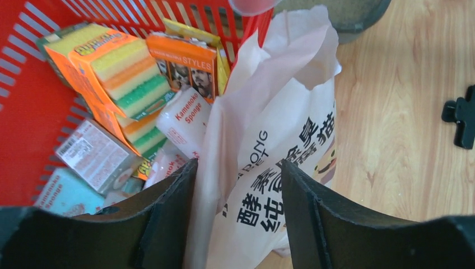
The remaining forward travel before the fingers are even with the bag at 271,123 is 0.033 metres.
The remaining forward travel before the fingers are even with the red basket at 42,109 is 0.154 metres.
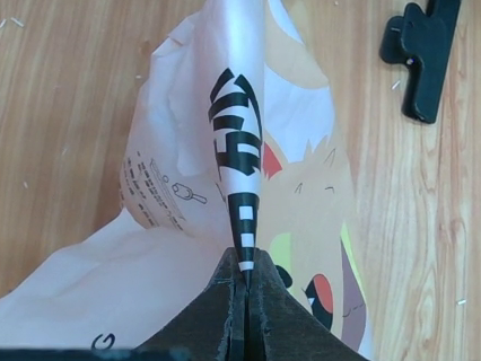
The remaining forward travel before the fingers are even with the black clip at 417,37 is 0.193 metres.
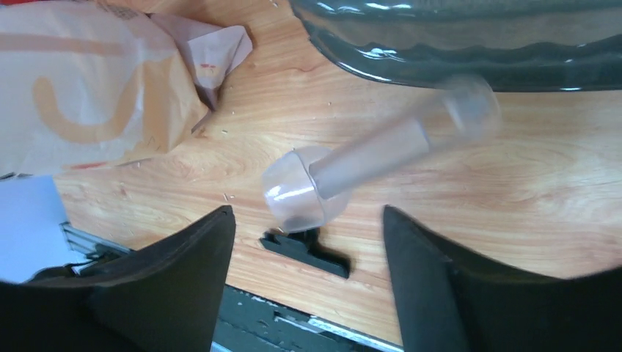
The remaining forward travel before the fingers are even with the black clip at 296,245 is 0.057 metres.
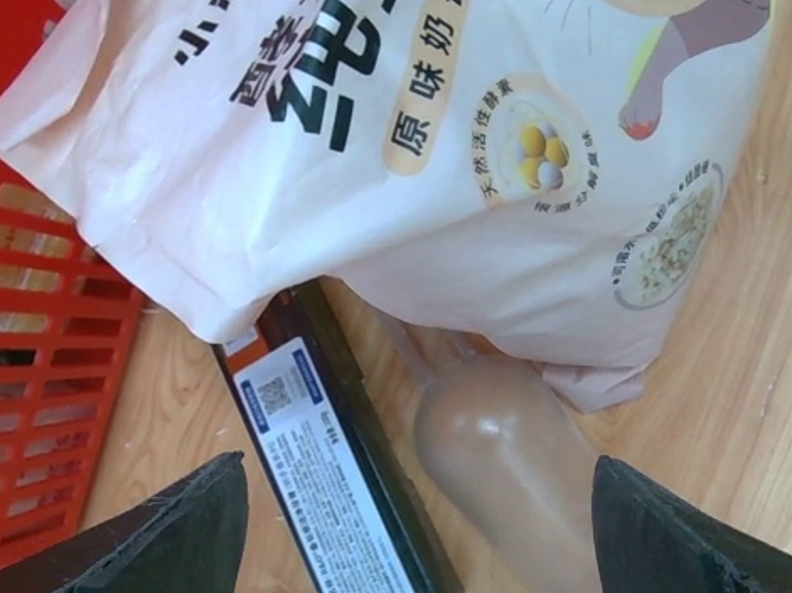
The remaining forward travel before the fingers are even with the scoop at 503,450 is 0.075 metres.
